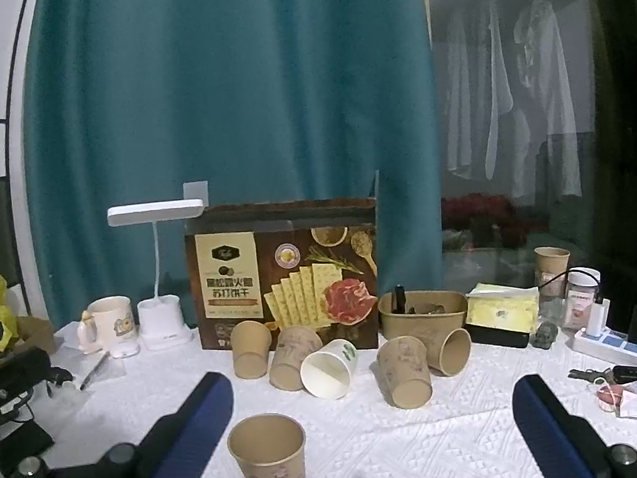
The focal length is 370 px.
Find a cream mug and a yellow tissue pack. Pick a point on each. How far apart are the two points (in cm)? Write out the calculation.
Cream mug: at (105, 326), depth ≈ 57.5 cm
Yellow tissue pack: at (500, 306), depth ≈ 59.6 cm
Gap across the image ≈ 73.4 cm
Depth gap = 59.6 - 57.5 = 2.1 cm
Total distance = √(gap across the image² + depth gap²) = √(73.4² + 2.1²) = 73.4 cm
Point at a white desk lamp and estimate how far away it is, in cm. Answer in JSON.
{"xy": [165, 329], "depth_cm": 64.3}
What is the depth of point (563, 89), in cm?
118.9
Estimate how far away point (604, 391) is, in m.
0.43
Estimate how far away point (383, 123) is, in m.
0.63
